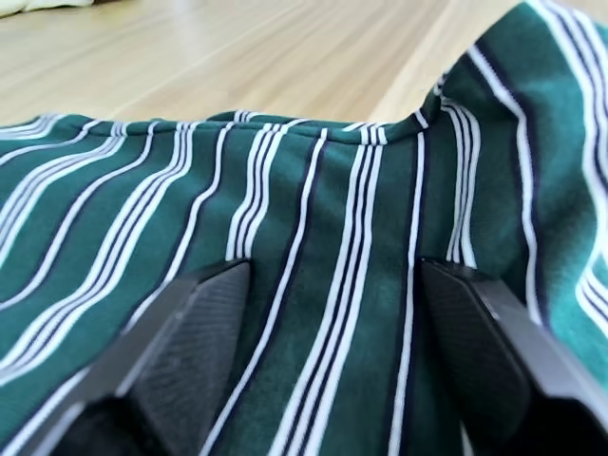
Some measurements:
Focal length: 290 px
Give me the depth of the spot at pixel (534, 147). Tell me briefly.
The spot at pixel (534, 147) sits 8.3 cm from the camera.
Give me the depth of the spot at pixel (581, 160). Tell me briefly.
The spot at pixel (581, 160) sits 7.7 cm from the camera.
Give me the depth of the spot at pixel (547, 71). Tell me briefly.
The spot at pixel (547, 71) sits 8.5 cm from the camera.
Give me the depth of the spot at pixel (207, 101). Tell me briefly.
The spot at pixel (207, 101) sits 19.1 cm from the camera.
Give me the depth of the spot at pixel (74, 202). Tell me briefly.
The spot at pixel (74, 202) sits 11.1 cm from the camera.
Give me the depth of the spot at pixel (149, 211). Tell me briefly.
The spot at pixel (149, 211) sits 11.2 cm from the camera.
